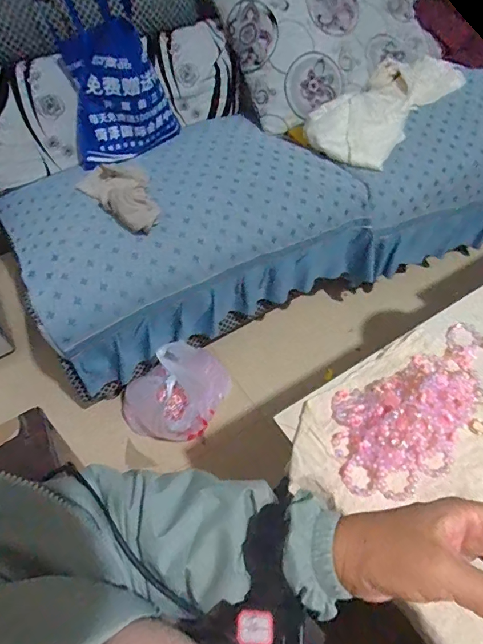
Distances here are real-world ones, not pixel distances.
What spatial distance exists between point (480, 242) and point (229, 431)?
1081 mm

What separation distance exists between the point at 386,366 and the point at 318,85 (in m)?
1.052

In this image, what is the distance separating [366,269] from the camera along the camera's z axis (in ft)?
4.020

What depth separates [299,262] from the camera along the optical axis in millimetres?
1135

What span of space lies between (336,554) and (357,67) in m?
1.440

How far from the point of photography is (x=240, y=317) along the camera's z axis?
1.206 m

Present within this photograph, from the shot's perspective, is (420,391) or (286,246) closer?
(420,391)

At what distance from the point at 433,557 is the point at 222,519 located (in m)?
0.139

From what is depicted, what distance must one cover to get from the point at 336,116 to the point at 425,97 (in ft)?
1.047

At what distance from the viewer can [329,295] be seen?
141.3 centimetres

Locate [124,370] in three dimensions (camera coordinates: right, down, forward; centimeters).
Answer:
(-31.0, 12.9, 106.9)

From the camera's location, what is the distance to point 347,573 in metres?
0.257

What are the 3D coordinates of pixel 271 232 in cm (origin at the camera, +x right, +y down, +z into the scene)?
(7.6, -22.6, 102.6)

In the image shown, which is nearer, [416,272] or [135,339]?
[135,339]

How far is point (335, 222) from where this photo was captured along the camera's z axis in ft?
3.639

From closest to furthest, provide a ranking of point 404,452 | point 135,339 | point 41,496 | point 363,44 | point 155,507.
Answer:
point 41,496
point 155,507
point 404,452
point 135,339
point 363,44

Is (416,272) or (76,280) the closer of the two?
(76,280)

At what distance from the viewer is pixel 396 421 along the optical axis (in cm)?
49.3

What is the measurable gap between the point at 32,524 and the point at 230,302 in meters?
0.915

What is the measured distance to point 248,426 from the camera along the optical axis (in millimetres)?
1137

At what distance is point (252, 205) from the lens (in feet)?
3.406

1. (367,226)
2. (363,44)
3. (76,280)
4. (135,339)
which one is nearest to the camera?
(76,280)

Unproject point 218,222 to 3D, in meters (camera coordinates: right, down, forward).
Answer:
(-0.057, -0.243, 0.992)
